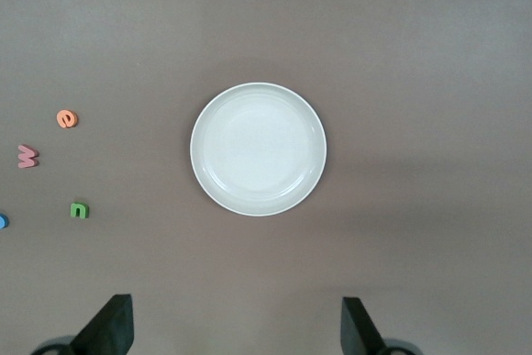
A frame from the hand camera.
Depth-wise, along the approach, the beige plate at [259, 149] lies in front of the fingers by 15 in.
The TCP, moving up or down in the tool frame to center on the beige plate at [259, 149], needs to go 2 in up.
